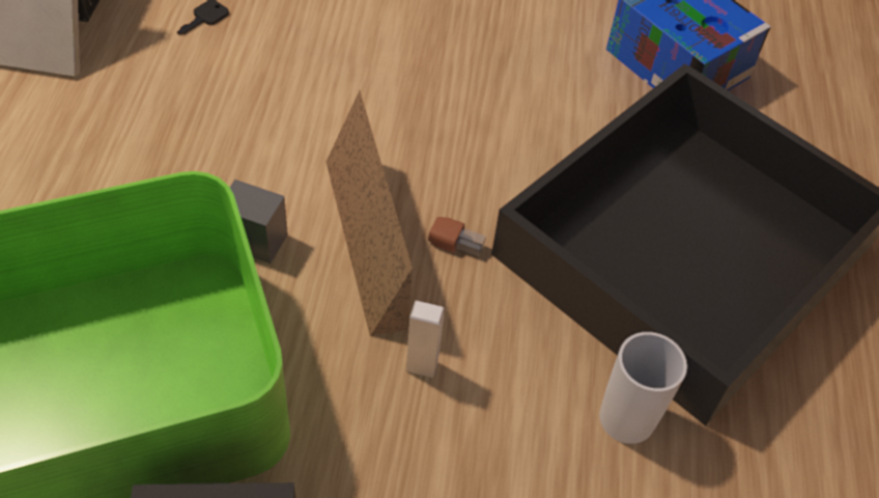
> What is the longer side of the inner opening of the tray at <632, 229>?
171 mm.
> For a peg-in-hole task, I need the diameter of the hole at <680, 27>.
8 mm.
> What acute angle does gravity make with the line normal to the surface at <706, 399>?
90 degrees.
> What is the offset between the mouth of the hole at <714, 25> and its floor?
4 mm.
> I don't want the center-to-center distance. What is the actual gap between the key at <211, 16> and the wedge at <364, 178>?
154 mm.
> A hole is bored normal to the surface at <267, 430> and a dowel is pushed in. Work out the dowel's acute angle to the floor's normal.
90 degrees.
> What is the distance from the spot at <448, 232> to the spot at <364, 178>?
60 mm.
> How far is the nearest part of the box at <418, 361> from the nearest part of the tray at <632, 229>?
78 mm.
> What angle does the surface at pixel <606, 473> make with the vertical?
90 degrees.
